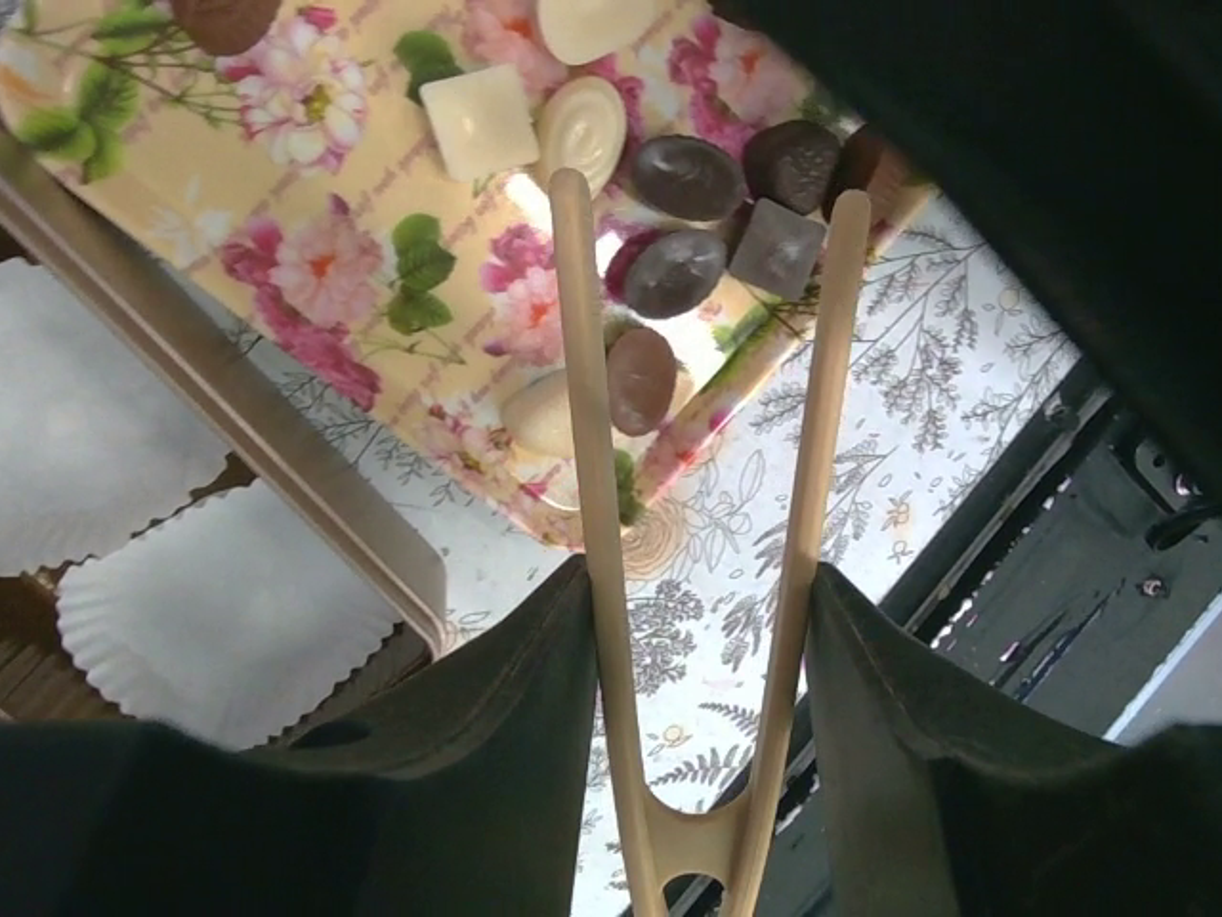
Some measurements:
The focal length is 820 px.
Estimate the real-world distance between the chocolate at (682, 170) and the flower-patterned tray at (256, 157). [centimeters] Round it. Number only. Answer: 12
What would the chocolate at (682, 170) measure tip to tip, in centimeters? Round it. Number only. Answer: 4
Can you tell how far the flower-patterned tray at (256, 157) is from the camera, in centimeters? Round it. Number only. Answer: 23
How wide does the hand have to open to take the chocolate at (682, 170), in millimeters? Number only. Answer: 25
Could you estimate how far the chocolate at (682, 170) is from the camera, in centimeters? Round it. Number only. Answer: 25
